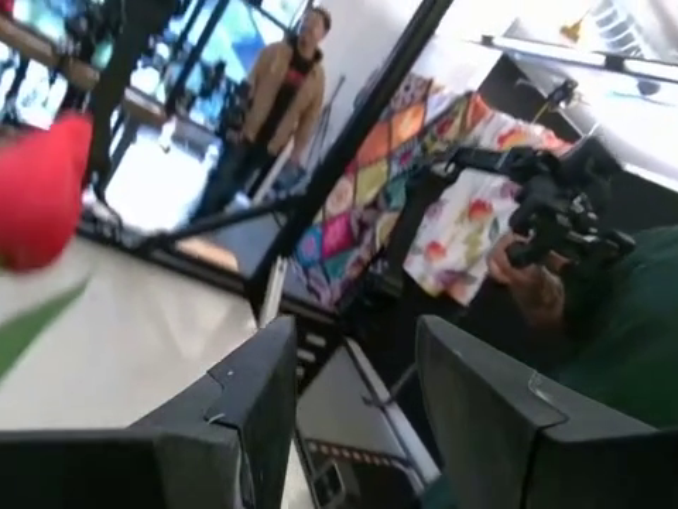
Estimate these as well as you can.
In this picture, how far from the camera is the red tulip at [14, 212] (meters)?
0.11
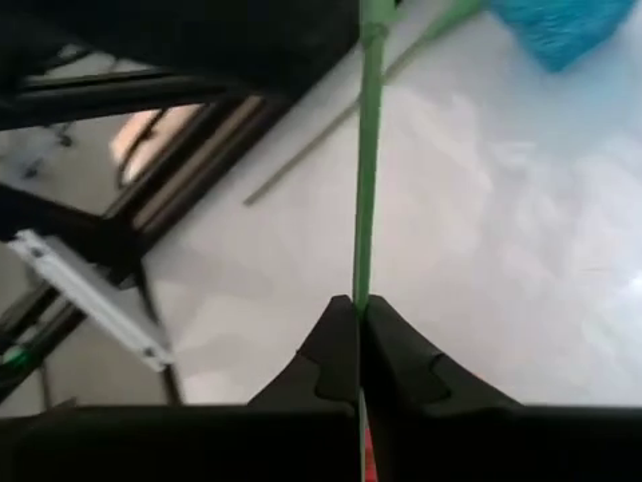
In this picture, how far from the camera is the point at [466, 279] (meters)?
0.24
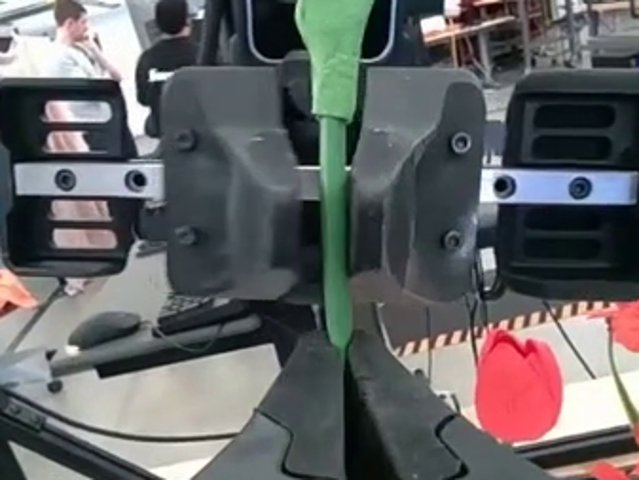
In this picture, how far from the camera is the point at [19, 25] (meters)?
4.69
